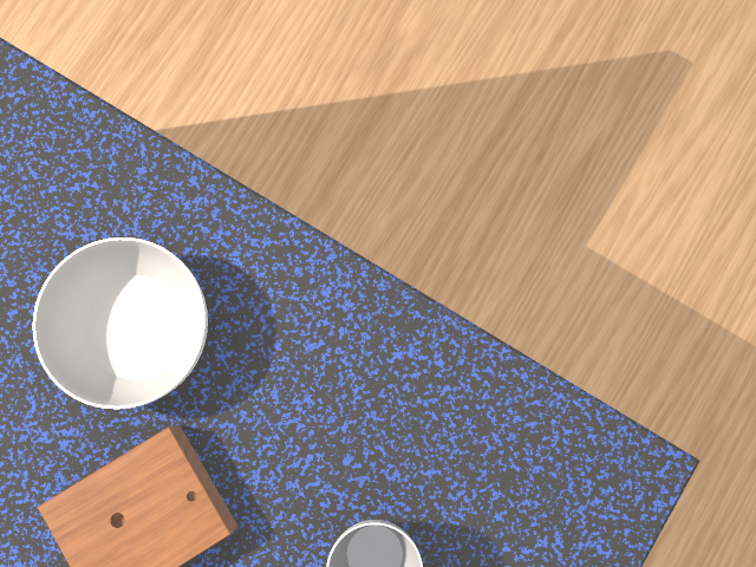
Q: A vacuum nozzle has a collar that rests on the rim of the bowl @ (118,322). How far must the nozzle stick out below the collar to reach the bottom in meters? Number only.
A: 0.035
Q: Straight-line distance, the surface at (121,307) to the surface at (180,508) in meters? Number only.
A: 0.124
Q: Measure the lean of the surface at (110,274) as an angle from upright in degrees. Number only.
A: 43
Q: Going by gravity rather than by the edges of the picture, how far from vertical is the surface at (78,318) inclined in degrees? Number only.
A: 44
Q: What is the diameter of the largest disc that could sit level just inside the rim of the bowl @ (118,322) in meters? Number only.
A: 0.092
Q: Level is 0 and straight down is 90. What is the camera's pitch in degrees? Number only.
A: 82
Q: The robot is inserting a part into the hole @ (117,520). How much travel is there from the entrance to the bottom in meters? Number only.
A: 0.006
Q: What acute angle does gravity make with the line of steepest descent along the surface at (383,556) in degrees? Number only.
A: 90
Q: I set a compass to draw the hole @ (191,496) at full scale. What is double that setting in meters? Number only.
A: 0.006
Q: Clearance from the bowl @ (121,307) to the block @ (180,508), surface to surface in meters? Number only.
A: 0.017
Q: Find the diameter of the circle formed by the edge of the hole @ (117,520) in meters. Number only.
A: 0.008
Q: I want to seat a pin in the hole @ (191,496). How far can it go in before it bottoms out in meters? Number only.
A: 0.004
